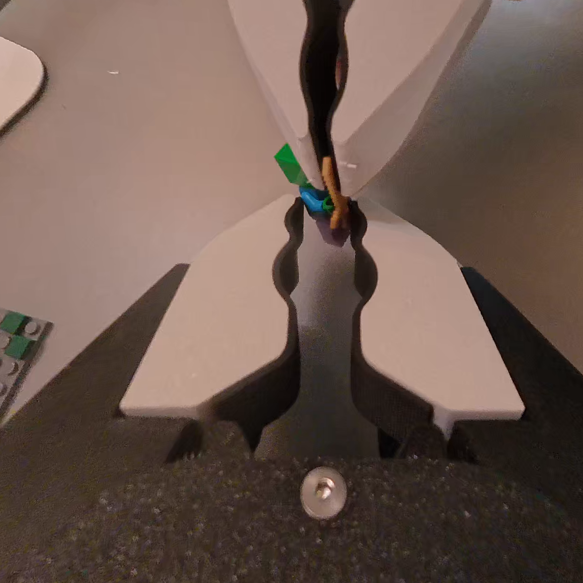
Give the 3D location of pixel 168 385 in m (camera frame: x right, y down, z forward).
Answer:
(-0.020, 0.015, 0.072)

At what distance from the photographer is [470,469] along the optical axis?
2.13 inches

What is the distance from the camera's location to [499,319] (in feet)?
0.26

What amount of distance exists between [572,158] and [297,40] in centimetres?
14.8

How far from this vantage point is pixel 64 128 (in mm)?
207

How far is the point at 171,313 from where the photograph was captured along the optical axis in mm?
84

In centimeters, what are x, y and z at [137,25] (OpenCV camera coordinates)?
(-9.3, -16.5, 22.0)

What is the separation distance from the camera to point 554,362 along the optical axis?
0.07 metres

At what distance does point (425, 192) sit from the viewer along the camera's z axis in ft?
0.54

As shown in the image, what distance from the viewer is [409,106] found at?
0.08 metres

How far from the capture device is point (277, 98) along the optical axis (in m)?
0.09

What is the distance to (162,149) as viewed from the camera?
194 millimetres

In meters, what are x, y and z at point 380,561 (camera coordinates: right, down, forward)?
(0.011, 0.029, 0.048)

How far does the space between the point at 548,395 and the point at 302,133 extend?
7.5cm

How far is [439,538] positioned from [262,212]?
87 millimetres
